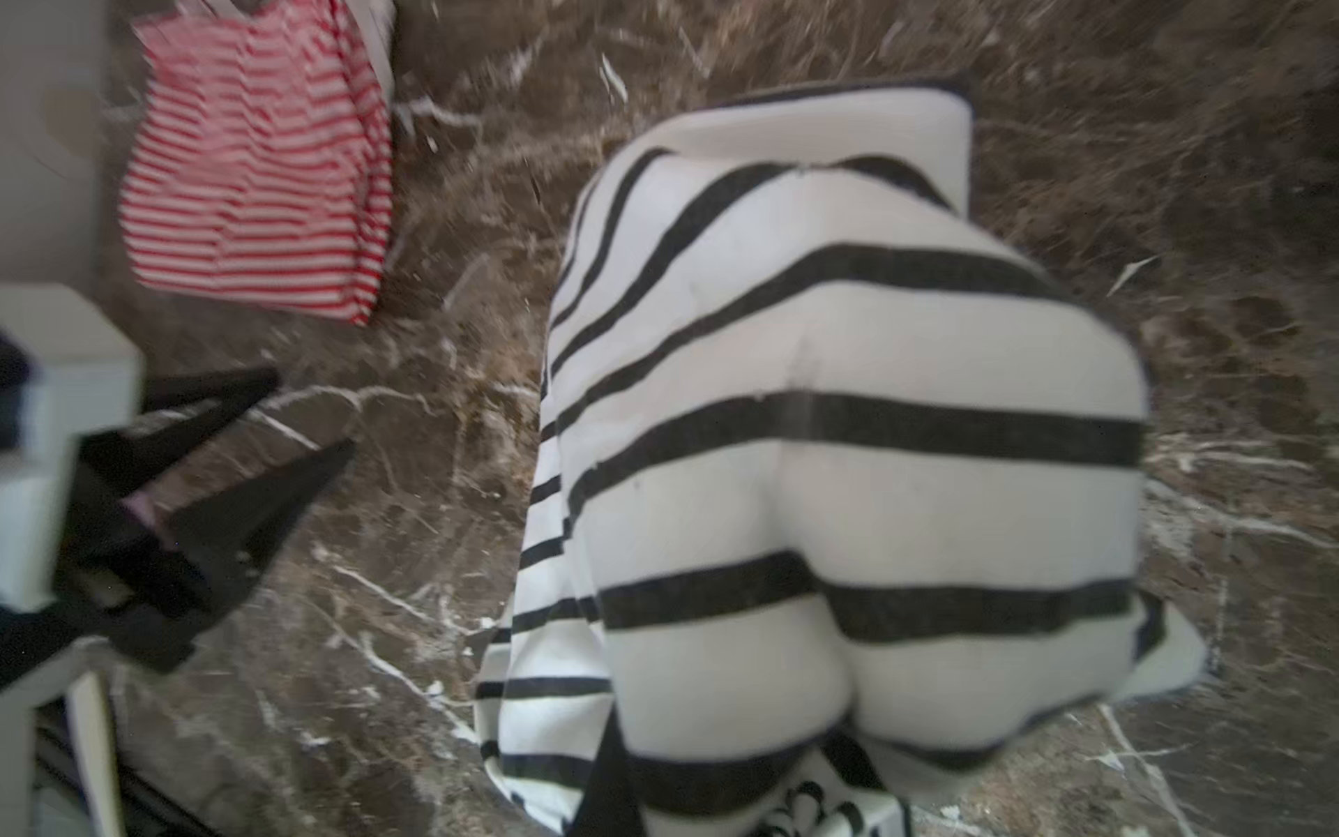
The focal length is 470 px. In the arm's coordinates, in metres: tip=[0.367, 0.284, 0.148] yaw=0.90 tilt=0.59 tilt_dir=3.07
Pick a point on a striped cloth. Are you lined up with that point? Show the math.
Striped cloth: at (258, 178)
Spot straight below the gripper: (765, 532)
Gap right in the image ≈ -0.300 m
Gap up in the image ≈ 0.186 m
Image right, in the arm's axes = (cos(yaw), sin(yaw)) = (cos(0.90), sin(0.90)) = (0.622, 0.783)
Image up, in the arm's axes = (-sin(yaw), cos(yaw)) = (-0.783, 0.622)
Move = gap right × image right + gap up × image up = -0.300 × (0.622, 0.783) + 0.186 × (-0.783, 0.622) = (-0.332, -0.119) m
Goal = tip + move = (0.367, 0.284) + (-0.332, -0.119) = (0.035, 0.165) m
Distance to move = √((-0.332)² + (-0.119)²) = 0.353 m
Lined up (within 0.02 m)? 0.353 ≥ 0.02, so no
